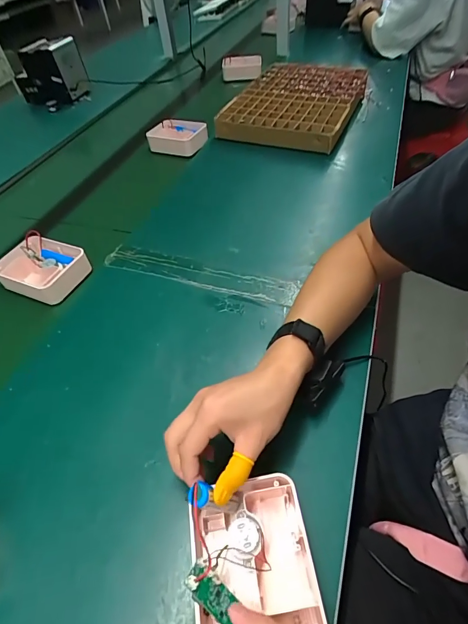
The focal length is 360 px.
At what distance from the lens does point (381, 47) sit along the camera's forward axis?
108.8cm

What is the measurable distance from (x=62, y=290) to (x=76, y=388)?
7.45 inches

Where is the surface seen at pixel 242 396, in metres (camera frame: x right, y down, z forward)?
(0.008, 0.078, 0.327)

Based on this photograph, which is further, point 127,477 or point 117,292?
point 117,292

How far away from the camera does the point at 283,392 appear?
13.47 inches

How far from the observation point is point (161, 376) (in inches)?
18.24

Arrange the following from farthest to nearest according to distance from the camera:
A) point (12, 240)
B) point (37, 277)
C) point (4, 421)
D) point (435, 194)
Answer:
1. point (12, 240)
2. point (37, 277)
3. point (4, 421)
4. point (435, 194)

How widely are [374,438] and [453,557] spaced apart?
148mm

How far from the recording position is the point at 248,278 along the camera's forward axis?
564 millimetres

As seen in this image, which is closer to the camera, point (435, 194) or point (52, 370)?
point (435, 194)

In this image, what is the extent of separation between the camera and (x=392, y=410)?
1.743ft

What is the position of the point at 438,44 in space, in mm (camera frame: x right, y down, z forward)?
(643, -840, 1133)

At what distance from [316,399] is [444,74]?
4.442 ft

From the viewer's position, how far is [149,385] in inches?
17.90

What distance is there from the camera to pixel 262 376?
0.348 m

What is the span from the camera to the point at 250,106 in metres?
0.892

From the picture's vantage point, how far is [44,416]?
0.433 m

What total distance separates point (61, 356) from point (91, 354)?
41 millimetres

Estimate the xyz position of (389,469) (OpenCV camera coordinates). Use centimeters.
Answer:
(19.9, 20.2, 45.9)

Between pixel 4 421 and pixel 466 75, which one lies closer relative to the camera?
pixel 4 421

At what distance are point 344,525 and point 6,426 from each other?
1.285 feet

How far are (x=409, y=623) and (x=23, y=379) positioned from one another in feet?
1.702

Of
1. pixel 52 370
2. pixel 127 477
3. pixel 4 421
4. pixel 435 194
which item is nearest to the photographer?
pixel 435 194
